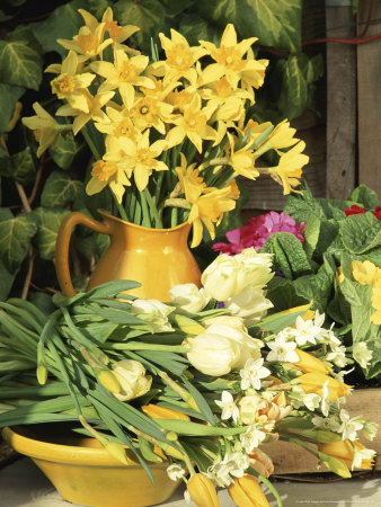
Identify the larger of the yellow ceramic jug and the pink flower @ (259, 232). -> the yellow ceramic jug
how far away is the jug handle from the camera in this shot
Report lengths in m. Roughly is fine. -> 1.4 m
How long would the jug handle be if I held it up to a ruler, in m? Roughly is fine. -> 0.1 m
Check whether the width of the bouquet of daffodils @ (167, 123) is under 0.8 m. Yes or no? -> yes
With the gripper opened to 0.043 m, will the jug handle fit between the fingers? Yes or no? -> no
